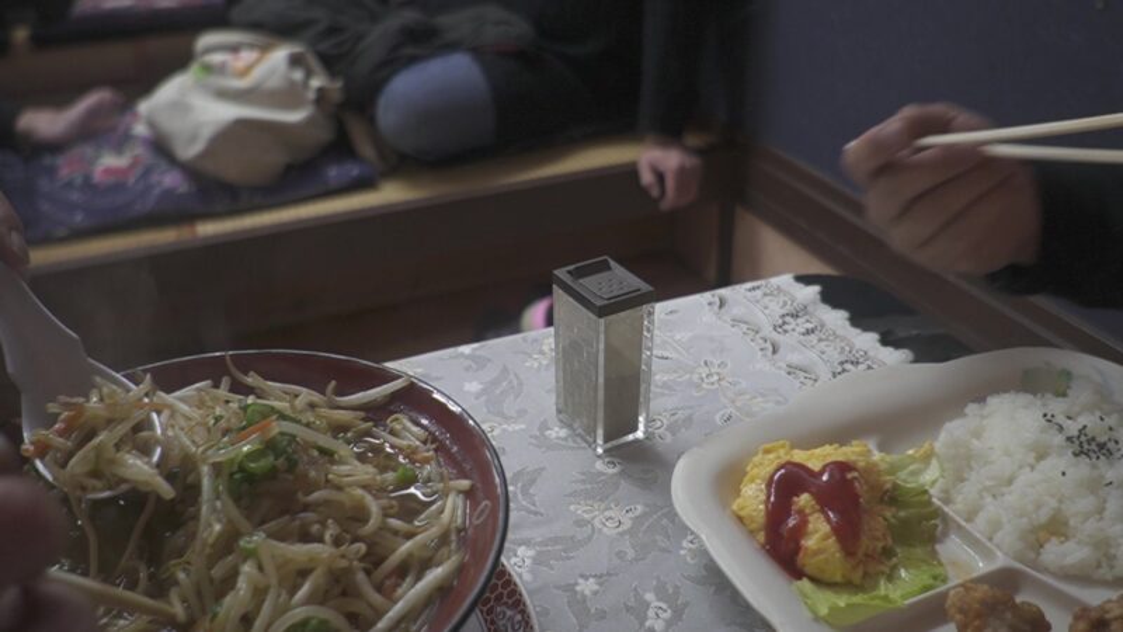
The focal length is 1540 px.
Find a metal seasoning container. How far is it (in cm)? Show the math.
Location: (602, 351)
Edge pixels: (597, 259), (608, 448)
Size in the image = √((608 − 597)² + (448 − 259)²) = 189 px
True size ≈ 9.1 cm
Distance from the camera = focal length × true size ÷ size in the image = 1540 × 9.1 ÷ 189 = 74.1 cm
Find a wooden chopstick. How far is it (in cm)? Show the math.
Location: (114, 596)
Edge pixels: (47, 572), (178, 621)
Size in the image = √((178 − 47)² + (621 − 572)²) = 140 px
True size ≈ 5.4 cm
Distance from the camera = focal length × true size ÷ size in the image = 1540 × 5.4 ÷ 140 = 59.4 cm
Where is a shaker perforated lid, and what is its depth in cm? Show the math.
Location: (602, 287)
Edge pixels: (553, 275), (653, 298)
Size in the image = √((653 − 553)² + (298 − 275)²) = 103 px
True size ≈ 4.8 cm
Distance from the camera = focal length × true size ÷ size in the image = 1540 × 4.8 ÷ 103 = 71.8 cm
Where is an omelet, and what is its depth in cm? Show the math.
Location: (817, 527)
Edge pixels: (753, 458), (889, 561)
Size in the image = √((889 − 753)² + (561 − 458)²) = 171 px
True size ≈ 7.4 cm
Distance from the camera = focal length × true size ÷ size in the image = 1540 × 7.4 ÷ 171 = 66.6 cm
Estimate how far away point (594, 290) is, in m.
0.721
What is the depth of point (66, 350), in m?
0.686
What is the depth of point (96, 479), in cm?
62.5
